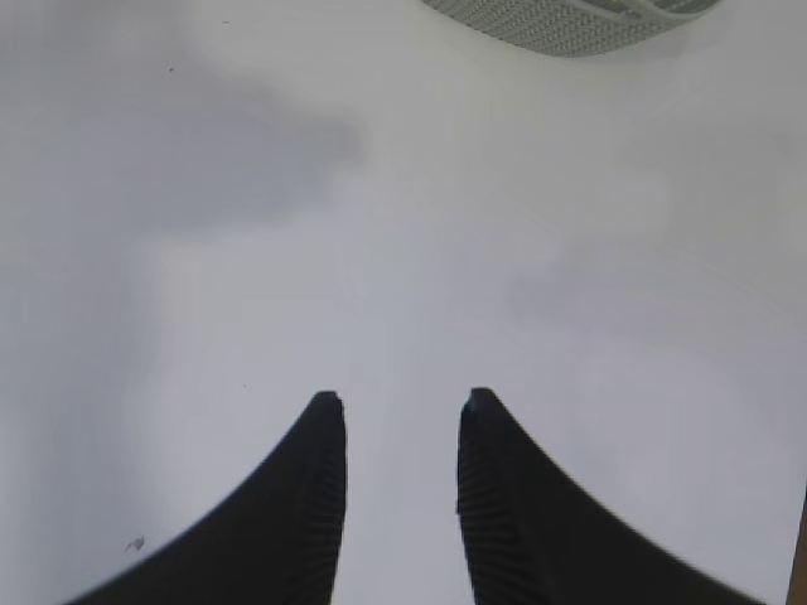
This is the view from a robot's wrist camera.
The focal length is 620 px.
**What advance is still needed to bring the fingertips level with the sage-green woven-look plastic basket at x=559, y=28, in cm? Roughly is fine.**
22

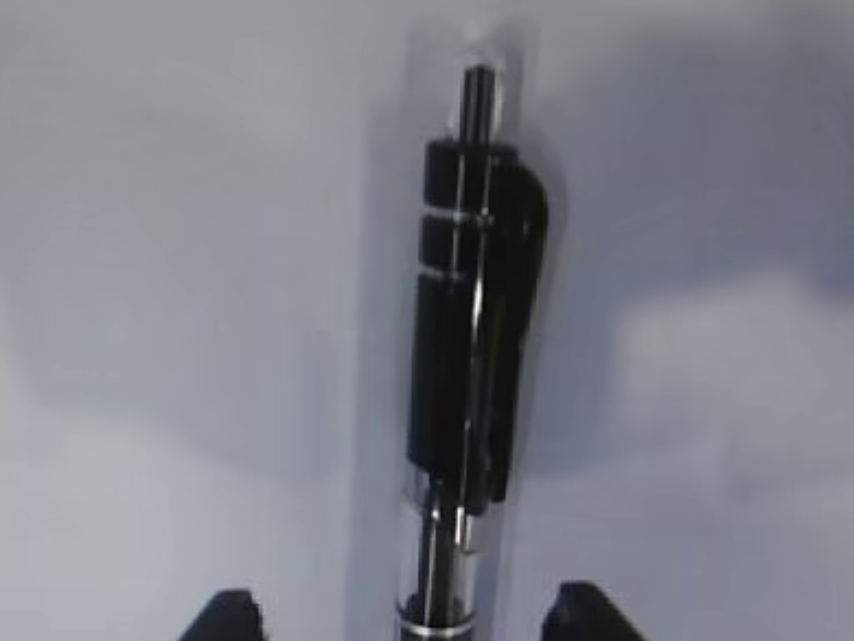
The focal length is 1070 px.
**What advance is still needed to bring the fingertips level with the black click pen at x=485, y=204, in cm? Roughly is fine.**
3

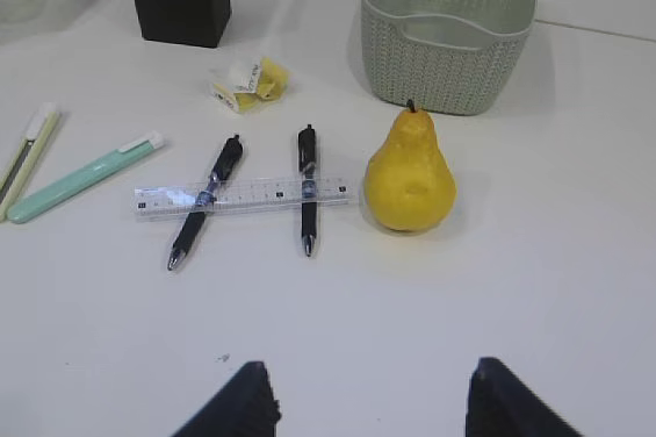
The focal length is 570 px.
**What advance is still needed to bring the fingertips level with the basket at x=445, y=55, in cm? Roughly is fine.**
41

